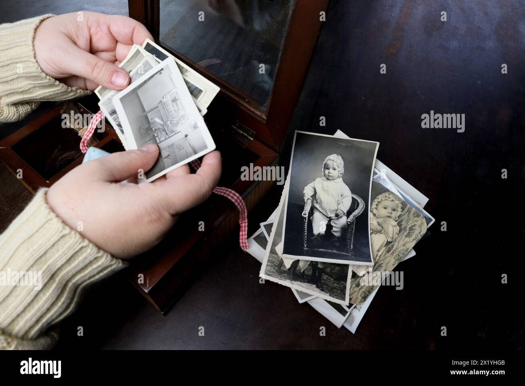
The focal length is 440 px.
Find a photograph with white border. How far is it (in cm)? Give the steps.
Location: (329, 199)
Endpoints: (326, 261), (332, 136)
Span in the image = √((332 - 326)² + (261 - 136)²) = 125 px
Actual span ≈ 13.4 cm
Depth = focal length · actual span / span in the image = 440 · 13.4 / 125 = 47.2 cm
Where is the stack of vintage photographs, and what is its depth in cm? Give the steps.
Location: (339, 226)
Endpoints: (320, 313), (358, 139)
Span in the image = √((358 - 320)² + (313 - 139)²) = 178 px
Actual span ≈ 18.7 cm
Depth = focal length · actual span / span in the image = 440 · 18.7 / 178 = 46.2 cm
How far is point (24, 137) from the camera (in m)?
0.439
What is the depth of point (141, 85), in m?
0.437
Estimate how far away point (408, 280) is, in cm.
45.1
